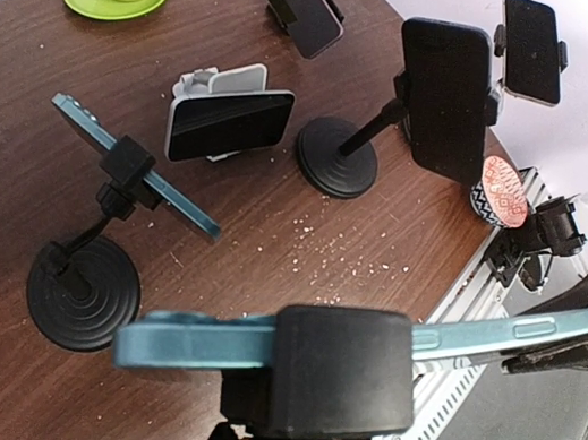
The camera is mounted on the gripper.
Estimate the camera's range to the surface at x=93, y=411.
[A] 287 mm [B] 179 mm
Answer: A
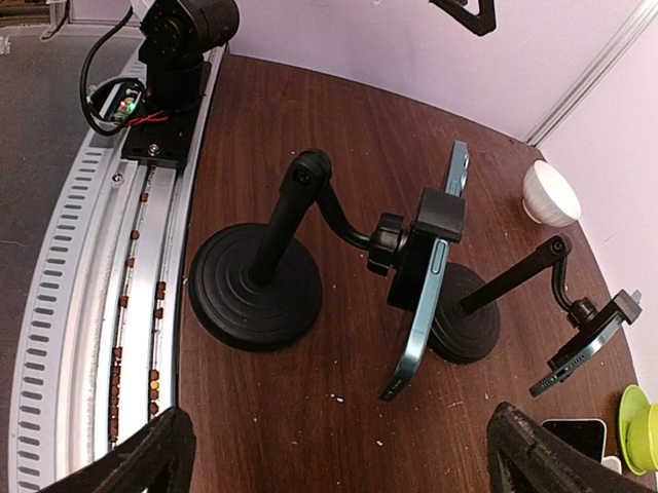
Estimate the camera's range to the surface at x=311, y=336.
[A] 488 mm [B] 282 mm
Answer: B
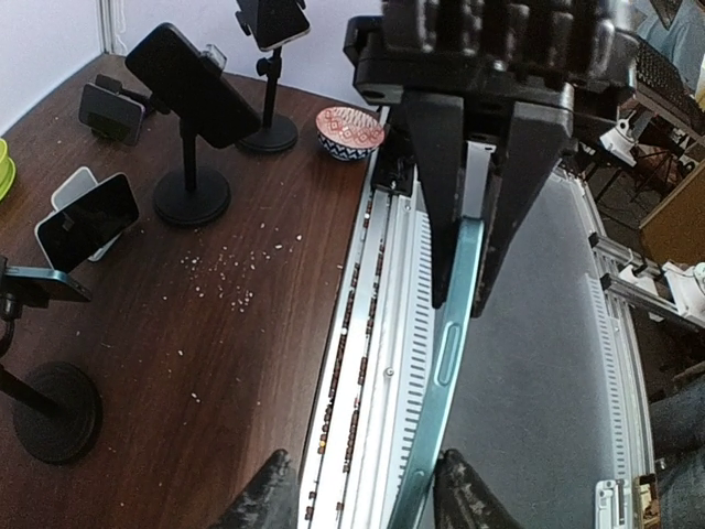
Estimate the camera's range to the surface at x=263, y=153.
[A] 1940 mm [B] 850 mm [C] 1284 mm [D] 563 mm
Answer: D
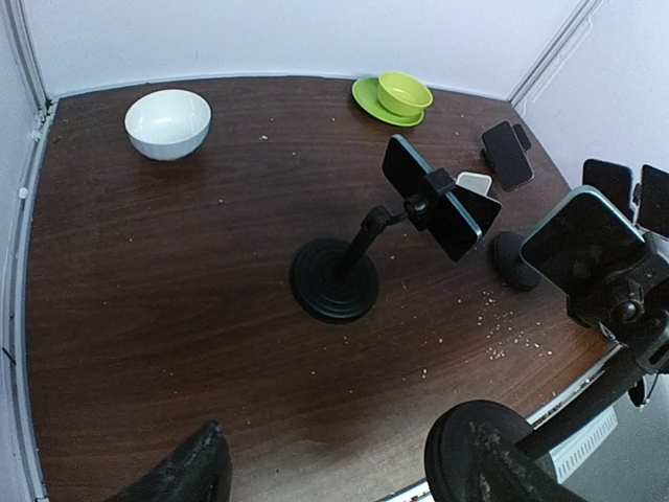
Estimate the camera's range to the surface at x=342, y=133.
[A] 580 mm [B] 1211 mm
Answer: A
